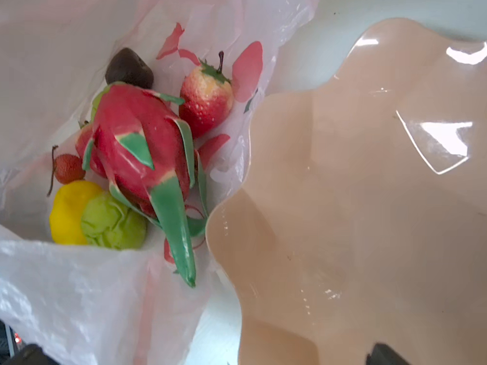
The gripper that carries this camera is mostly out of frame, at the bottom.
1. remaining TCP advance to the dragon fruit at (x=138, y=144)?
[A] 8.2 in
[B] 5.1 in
A
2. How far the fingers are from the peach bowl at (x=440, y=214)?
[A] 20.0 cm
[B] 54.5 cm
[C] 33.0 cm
A
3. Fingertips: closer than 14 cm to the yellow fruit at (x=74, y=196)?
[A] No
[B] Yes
A
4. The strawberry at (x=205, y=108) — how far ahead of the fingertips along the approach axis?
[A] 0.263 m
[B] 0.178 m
A
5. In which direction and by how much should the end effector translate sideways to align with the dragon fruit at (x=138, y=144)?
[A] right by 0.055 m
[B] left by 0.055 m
B
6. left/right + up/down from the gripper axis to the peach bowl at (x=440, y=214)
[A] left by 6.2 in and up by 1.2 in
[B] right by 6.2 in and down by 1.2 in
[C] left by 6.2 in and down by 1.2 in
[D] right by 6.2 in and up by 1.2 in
B
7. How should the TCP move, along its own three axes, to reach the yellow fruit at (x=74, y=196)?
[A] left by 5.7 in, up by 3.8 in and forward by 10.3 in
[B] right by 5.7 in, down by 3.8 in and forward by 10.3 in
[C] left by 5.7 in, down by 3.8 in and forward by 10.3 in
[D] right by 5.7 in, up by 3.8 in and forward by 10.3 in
C
